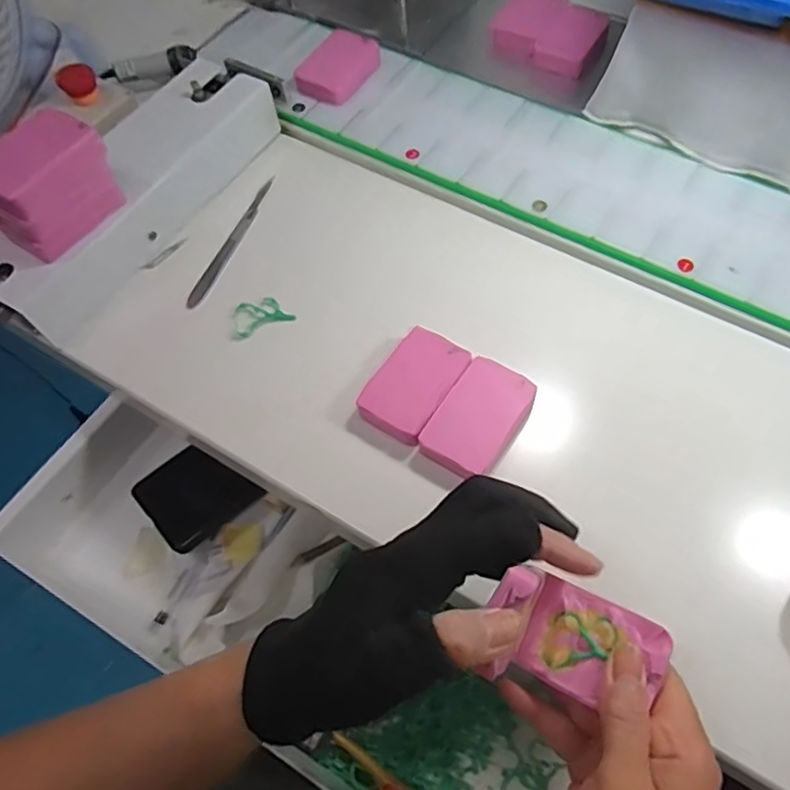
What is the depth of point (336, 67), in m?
0.53
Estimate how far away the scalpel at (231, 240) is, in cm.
47.7
